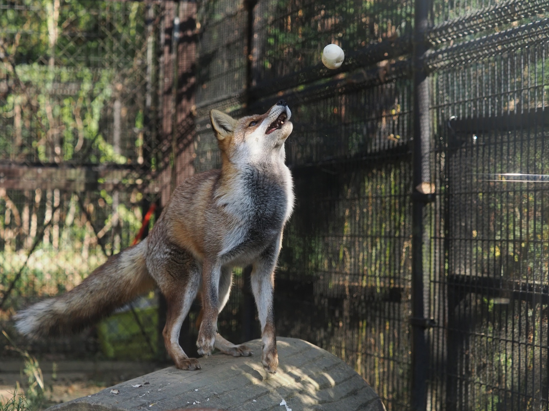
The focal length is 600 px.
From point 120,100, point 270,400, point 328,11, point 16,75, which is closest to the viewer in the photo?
point 270,400

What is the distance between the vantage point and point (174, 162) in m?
6.89

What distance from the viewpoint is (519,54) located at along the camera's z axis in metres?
3.34

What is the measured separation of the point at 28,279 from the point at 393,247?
5933 mm

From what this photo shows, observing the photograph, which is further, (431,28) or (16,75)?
(16,75)

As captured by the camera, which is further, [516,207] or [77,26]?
[77,26]

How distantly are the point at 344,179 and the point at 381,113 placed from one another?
63 centimetres

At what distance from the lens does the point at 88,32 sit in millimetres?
10309

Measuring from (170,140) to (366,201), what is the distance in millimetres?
3297

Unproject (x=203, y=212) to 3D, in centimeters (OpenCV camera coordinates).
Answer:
(-45, 5, 378)

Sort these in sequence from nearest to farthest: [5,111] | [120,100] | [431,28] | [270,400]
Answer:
[270,400], [431,28], [120,100], [5,111]

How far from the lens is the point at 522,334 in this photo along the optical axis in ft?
10.8

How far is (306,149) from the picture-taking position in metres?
5.21

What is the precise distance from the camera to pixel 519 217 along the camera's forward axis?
3.34m

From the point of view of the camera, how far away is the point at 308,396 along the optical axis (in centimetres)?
335

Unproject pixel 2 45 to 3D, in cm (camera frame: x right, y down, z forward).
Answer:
(-302, -178, 662)

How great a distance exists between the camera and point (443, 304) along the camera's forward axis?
3861 mm

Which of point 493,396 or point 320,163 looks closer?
point 493,396

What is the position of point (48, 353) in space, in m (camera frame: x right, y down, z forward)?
(-2.78, 1.82, 7.39)

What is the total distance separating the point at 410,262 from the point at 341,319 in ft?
2.94

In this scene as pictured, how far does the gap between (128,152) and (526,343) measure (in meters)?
6.55

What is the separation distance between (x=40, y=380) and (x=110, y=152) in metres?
6.12

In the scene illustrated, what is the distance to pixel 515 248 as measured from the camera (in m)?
3.37
